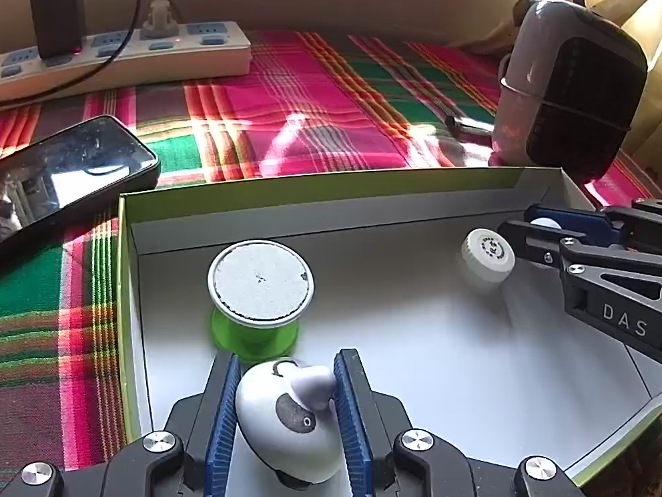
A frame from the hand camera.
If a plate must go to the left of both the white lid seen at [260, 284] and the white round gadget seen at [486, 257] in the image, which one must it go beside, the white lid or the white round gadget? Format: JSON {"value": "the white lid"}
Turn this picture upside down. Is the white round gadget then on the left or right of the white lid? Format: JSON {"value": "left"}
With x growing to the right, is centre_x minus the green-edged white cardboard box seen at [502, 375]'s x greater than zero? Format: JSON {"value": "no"}
